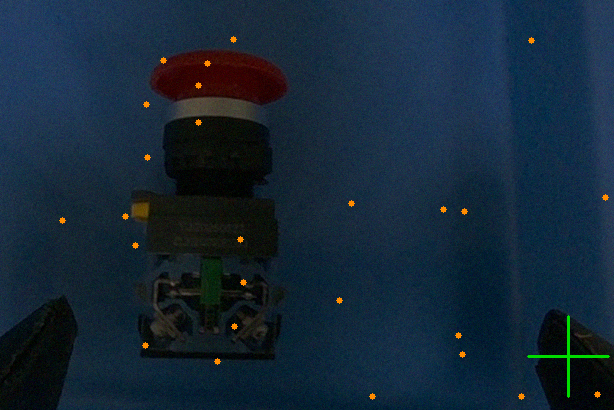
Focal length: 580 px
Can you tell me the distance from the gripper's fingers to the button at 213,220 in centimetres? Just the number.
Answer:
4.2
